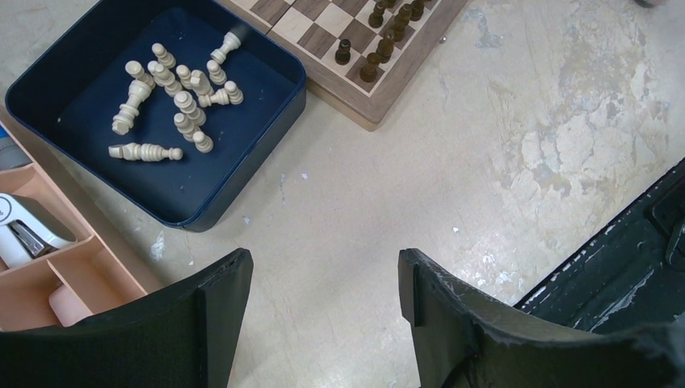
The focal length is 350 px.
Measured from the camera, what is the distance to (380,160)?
0.365 meters

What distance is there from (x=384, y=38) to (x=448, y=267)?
23.3cm

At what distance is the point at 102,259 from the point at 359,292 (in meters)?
0.231

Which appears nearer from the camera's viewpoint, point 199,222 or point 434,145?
point 199,222

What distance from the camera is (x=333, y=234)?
34.5 centimetres

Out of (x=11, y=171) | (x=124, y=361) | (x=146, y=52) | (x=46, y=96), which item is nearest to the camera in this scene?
(x=124, y=361)

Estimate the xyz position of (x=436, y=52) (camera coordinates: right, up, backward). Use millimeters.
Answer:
(102, 166, -395)

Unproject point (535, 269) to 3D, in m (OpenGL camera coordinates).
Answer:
(0.198, -0.076, -0.363)

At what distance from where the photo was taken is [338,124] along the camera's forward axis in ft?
1.201

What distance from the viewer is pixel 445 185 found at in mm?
368

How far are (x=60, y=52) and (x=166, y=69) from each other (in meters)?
0.082

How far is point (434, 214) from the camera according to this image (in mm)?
361

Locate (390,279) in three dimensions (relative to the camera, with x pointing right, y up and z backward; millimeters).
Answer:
(42, -81, -344)

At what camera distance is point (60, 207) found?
0.961 ft

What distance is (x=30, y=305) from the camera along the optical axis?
0.253 m

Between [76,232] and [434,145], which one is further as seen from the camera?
[434,145]

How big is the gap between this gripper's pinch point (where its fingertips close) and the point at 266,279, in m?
0.202

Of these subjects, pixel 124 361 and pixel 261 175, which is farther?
pixel 261 175

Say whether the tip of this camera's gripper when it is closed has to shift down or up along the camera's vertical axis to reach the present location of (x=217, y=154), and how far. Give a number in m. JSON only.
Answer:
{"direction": "up", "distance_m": 0.067}

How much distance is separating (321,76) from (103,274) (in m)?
0.267

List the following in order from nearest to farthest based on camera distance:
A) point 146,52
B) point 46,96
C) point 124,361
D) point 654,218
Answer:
point 124,361 < point 46,96 < point 146,52 < point 654,218

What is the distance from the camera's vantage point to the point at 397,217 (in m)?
0.356

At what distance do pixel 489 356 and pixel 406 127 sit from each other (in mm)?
330

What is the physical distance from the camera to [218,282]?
0.346ft

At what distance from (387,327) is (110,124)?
13.19 inches

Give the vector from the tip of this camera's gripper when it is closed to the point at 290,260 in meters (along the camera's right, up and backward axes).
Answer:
(-0.048, -0.036, -0.188)

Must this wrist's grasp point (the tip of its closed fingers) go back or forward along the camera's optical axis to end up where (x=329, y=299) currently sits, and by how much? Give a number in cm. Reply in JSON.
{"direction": "forward", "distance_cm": 18.6}
